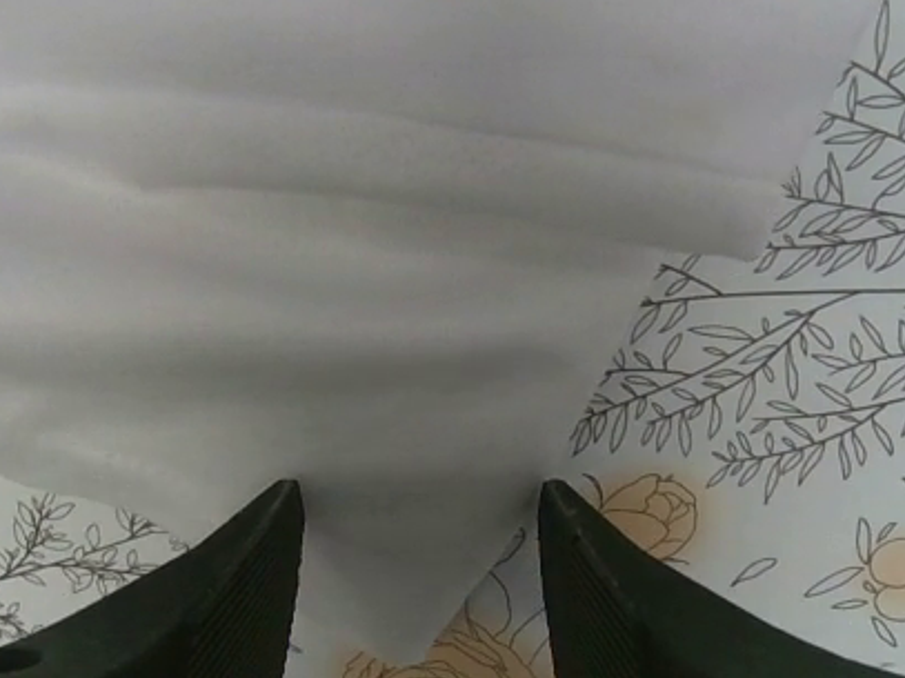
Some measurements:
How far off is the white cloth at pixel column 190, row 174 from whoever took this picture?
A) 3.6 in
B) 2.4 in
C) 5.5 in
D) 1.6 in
C
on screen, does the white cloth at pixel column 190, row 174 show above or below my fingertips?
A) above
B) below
A
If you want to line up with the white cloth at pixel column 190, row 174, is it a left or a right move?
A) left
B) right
A
